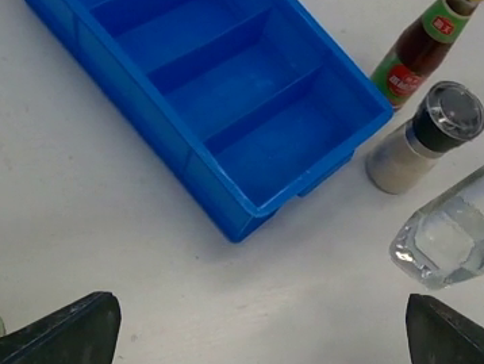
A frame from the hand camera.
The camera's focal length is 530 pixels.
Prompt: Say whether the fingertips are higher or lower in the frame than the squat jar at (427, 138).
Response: The fingertips are lower in the frame.

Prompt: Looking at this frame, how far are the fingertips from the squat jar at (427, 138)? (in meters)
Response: Something like 0.401 metres.

